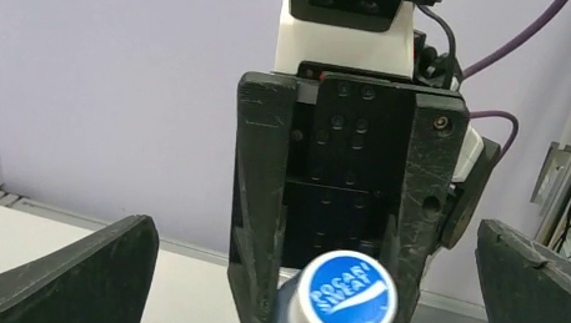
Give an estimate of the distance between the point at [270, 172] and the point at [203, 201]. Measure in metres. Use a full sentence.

The segment joining the point at [270, 172] and the point at [203, 201] has a length of 0.858 m.

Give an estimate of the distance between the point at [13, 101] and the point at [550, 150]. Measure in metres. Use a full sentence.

The segment joining the point at [13, 101] and the point at [550, 150] has a length of 0.979 m.

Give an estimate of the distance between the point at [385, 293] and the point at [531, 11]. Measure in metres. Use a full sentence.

The segment joining the point at [385, 293] and the point at [531, 11] has a length of 0.780 m.

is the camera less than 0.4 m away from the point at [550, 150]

nope

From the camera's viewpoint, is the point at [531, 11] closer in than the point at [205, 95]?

yep

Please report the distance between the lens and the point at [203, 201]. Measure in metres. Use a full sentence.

The point at [203, 201] is at a depth of 1.057 m.

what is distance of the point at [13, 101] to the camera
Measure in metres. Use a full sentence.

From the lens, the point at [13, 101] is about 1.061 m away.

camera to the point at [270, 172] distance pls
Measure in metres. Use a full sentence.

The scene depth at the point at [270, 172] is 0.216 m.

